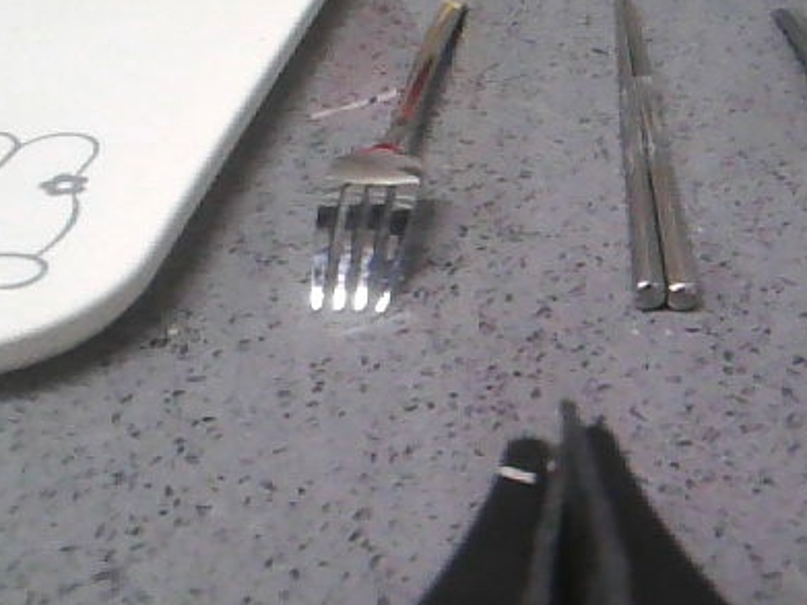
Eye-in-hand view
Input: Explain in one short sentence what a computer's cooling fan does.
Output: It moves air through the computer to carry heat away from its parts.
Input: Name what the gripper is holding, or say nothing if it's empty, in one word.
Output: Nothing
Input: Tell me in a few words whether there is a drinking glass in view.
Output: No, there isn't one.
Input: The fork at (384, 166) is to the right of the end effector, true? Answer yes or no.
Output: No.
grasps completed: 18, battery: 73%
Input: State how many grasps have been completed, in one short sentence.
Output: 18 grasps have been completed.
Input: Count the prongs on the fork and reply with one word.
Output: Four
